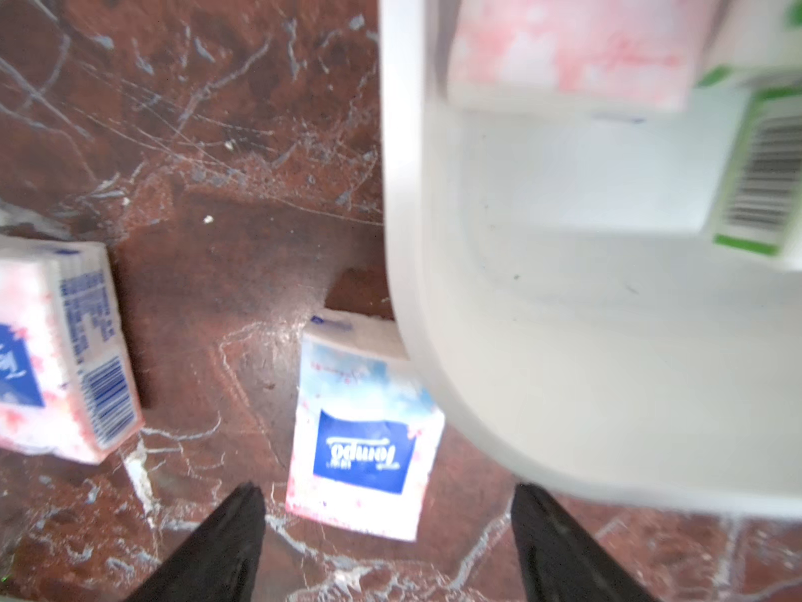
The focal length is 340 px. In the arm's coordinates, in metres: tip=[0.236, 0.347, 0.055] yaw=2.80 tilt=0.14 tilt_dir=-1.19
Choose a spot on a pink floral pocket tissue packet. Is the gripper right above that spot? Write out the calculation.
Pink floral pocket tissue packet: pixel (19, 299)
Going straight down, the gripper lands at: (394, 444)
Gap right in the picture ≈ -0.117 m
Gap up in the picture ≈ 0.044 m
Picture right, in the arm's axes = (cos(yaw), sin(yaw)) = (cos(2.80), sin(2.80)) = (-0.942, 0.335)
Picture up, in the arm's axes = (-sin(yaw), cos(yaw)) = (-0.335, -0.942)
Move = gap right × picture right + gap up × picture up = -0.117 × (-0.942, 0.335) + 0.044 × (-0.335, -0.942) = (0.095, -0.081) m
New position = tip + move = (0.236, 0.347) + (0.095, -0.081) = (0.331, 0.266) m
Length of the move = √(0.095² + (-0.081)²) = 0.125 m
Lined up (within 0.02 m)? 0.125 ≥ 0.02, so no
